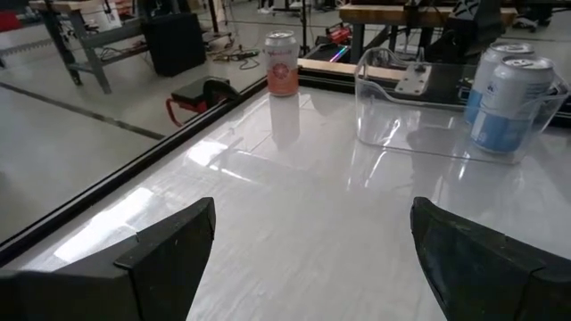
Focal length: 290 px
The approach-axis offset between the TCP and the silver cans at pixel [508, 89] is 28.1cm.
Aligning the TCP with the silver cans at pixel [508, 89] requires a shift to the right.
